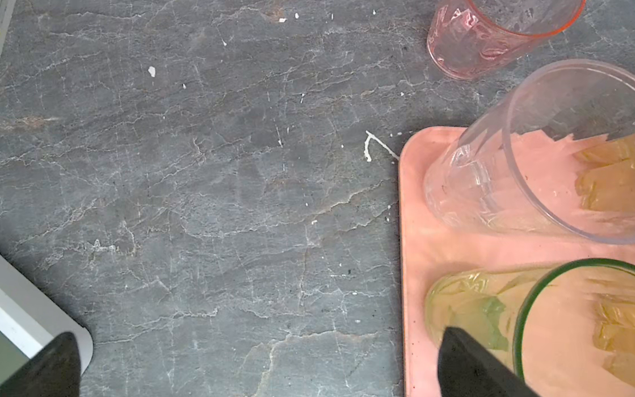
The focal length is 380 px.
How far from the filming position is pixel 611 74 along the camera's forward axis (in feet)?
0.681

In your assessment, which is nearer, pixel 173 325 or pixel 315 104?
pixel 173 325

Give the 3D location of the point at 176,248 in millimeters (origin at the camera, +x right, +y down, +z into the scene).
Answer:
(-117, 37, 306)

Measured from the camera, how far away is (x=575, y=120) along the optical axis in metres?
0.244

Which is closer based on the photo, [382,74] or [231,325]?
[231,325]

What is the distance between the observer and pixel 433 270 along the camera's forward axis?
325 mm

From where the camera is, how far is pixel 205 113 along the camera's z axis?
1.058 feet

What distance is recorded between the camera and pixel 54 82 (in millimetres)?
310

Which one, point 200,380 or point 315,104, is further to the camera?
point 315,104

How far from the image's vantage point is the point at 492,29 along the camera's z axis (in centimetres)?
26.5

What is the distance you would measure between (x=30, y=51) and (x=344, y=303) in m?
0.353

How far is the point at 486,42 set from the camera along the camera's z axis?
0.912 feet

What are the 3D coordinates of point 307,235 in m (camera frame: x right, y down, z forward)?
(-0.011, 0.027, 0.320)

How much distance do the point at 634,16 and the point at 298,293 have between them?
0.387 meters

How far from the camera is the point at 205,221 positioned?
312 millimetres

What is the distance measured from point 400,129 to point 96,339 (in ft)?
0.965

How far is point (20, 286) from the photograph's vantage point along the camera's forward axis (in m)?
0.269

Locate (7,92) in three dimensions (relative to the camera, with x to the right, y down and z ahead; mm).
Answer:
(-286, -89, 304)

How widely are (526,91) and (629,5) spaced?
0.280 meters

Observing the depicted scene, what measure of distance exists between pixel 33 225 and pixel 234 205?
6.70 inches

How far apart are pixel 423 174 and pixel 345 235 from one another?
0.264ft
